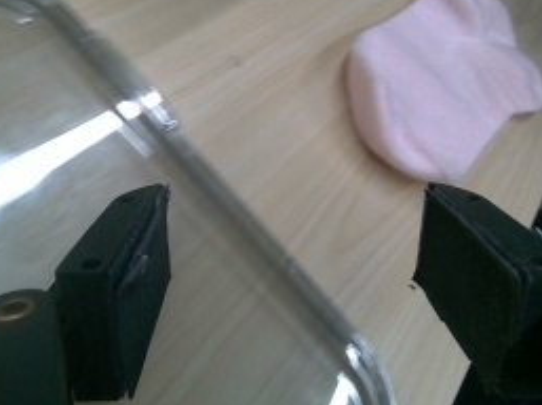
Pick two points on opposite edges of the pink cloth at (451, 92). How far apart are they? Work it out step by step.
True size ≈ 7.7 cm
Opposite edges: (388, 22), (490, 136)
Size in the image = √((490 - 388)² + (136 - 22)²) = 153 px
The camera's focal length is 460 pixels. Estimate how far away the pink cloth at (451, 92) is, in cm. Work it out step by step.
Distance from the camera = focal length × true size / size in the image = 460 × 7.7 / 153 = 23.2 cm
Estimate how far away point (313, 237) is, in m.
0.17
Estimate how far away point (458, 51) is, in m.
0.25
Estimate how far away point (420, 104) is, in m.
0.21
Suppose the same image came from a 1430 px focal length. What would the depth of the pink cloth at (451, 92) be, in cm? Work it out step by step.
Distance from the camera = focal length × true size / size in the image = 1430 × 7.7 / 153 = 72.0 cm
